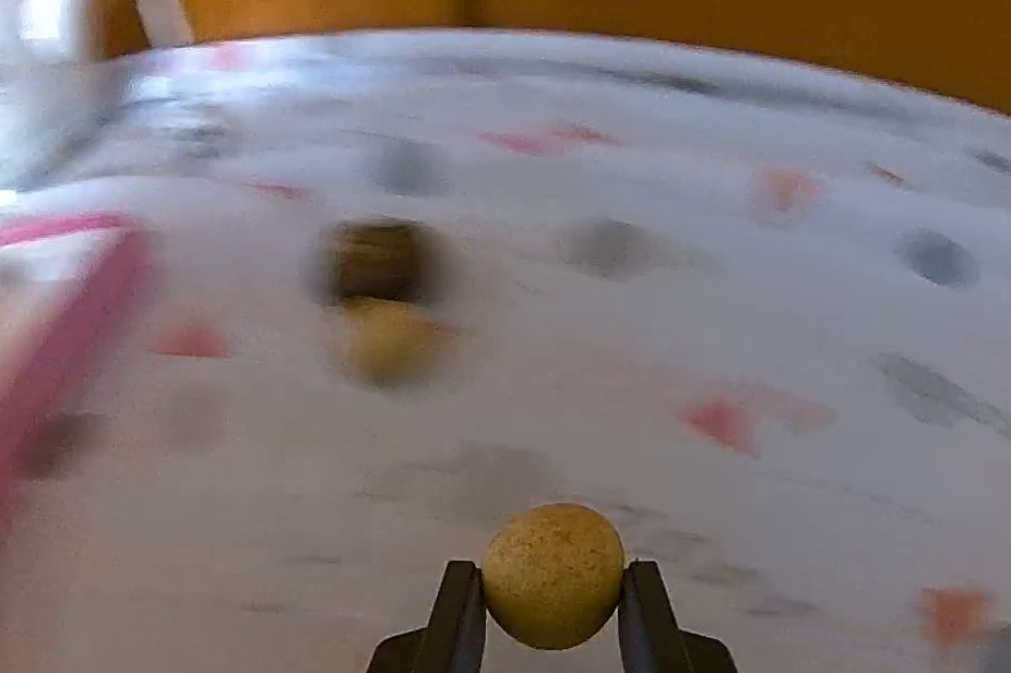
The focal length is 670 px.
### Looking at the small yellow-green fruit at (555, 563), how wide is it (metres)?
About 0.025 m.

